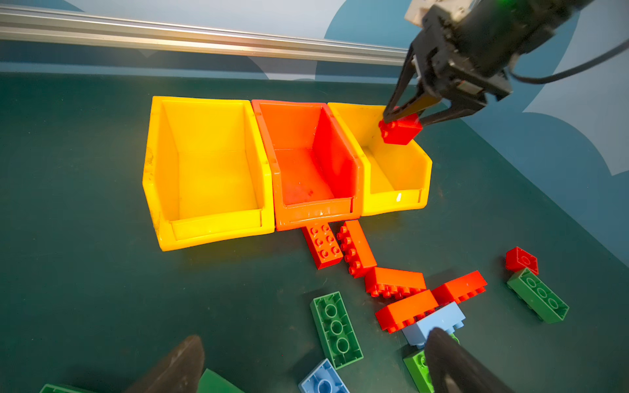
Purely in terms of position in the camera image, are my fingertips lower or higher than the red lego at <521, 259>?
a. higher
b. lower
b. lower
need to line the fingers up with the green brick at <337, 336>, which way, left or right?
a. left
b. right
b. right
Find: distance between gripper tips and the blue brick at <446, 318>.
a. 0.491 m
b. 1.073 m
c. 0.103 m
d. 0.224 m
d. 0.224 m
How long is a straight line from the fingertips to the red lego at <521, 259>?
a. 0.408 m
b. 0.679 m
a. 0.408 m
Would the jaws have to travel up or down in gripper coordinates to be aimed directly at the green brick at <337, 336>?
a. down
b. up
a. down
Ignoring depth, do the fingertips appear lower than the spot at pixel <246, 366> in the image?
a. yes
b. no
b. no
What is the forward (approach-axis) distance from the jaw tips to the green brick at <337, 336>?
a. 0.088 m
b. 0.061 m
a. 0.088 m
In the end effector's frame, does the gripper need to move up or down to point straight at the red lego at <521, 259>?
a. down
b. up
a. down
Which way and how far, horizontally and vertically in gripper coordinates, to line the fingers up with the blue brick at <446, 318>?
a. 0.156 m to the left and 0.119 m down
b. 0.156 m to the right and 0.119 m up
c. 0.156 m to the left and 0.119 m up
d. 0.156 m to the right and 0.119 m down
d. 0.156 m to the right and 0.119 m down
